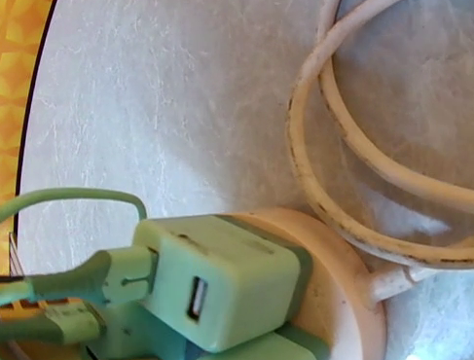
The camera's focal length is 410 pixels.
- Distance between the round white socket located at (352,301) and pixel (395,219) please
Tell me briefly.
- ~3.5 centimeters
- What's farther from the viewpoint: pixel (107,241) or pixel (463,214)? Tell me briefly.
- Pixel (107,241) sits farther back.
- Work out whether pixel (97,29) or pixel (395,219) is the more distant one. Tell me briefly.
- Pixel (97,29) is the farther one.
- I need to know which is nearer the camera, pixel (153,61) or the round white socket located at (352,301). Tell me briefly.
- It's the round white socket located at (352,301).
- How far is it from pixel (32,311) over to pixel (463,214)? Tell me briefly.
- Somewhere around 15.0 centimeters.
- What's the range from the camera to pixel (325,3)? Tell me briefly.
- Roughly 15.3 centimeters.
